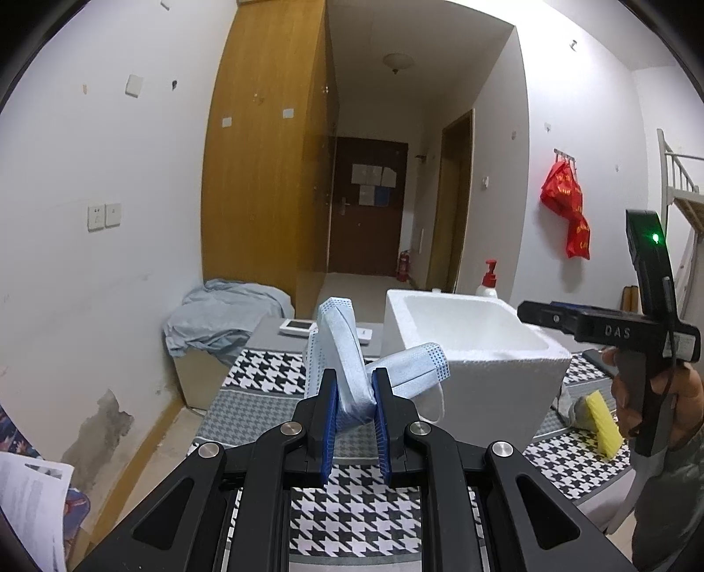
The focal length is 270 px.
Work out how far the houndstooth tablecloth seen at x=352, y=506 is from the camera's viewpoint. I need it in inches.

About 8.6 in.

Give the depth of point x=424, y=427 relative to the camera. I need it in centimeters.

About 7.5 cm.

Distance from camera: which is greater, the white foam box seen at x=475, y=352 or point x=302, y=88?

Point x=302, y=88.

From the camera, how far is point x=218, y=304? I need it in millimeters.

About 1252 mm.

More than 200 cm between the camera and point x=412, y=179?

Yes.

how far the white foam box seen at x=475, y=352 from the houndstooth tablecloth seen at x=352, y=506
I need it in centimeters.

About 19.3 cm.

